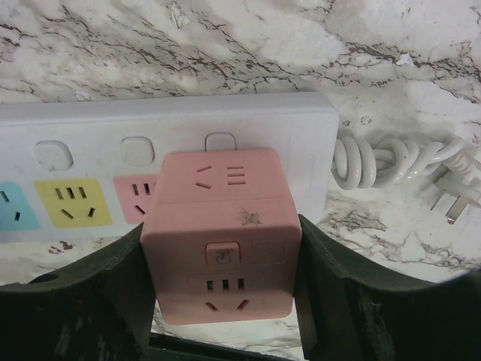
Which should a helper touch first if told to work through the objects from left to right in this photo, the pink plug located at (222, 232) or the power strip located at (83, 162)?
=> The power strip.
A person facing the same way as the camera: which side of the pink plug located at (222, 232) is the power strip located at (83, 162) on for them, right or left?
=> Left.
If you rotated this photo by 180 degrees, would the pink plug located at (222, 232) be the lower of the two, compared with the power strip located at (83, 162)?
=> No.
